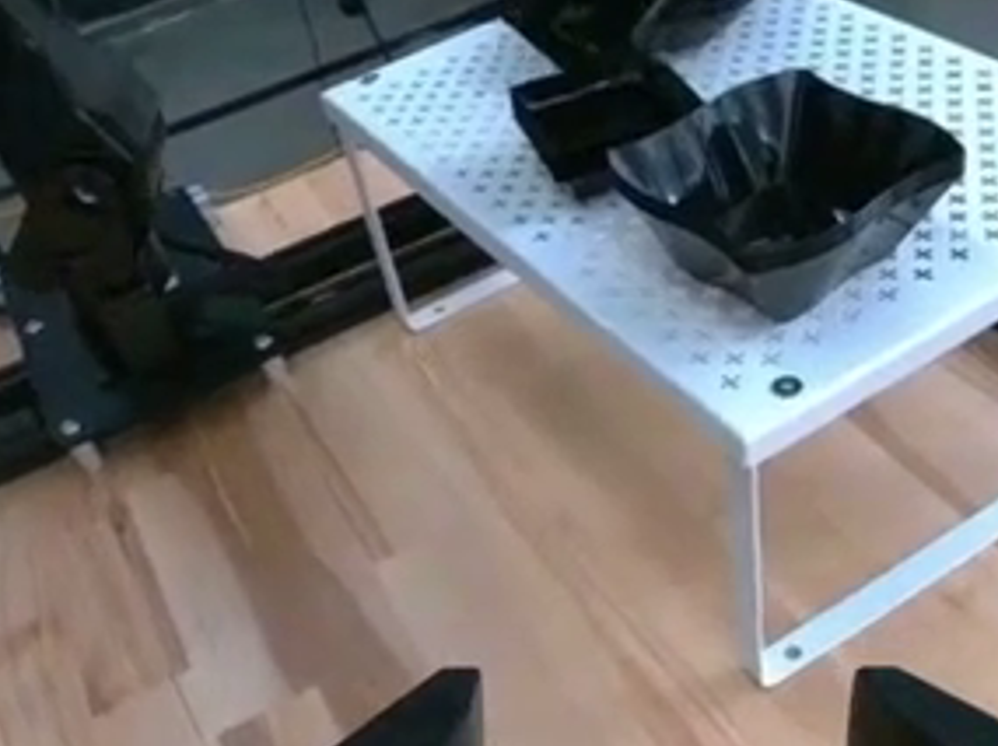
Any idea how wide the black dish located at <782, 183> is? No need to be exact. 3 inches
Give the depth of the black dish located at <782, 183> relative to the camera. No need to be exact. 16 inches
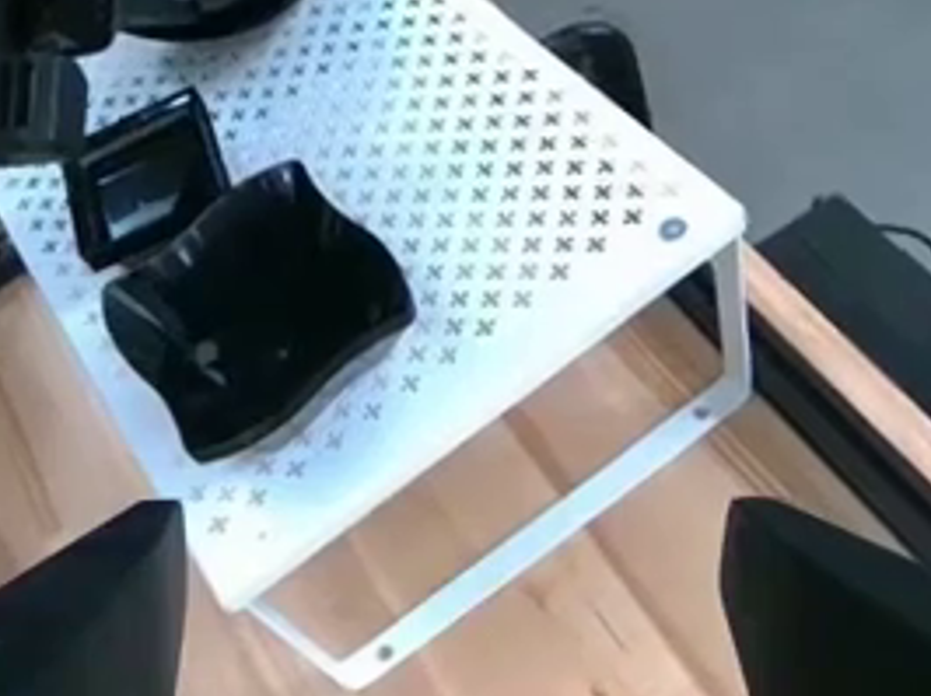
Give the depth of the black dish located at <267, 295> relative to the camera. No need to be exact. 16 inches
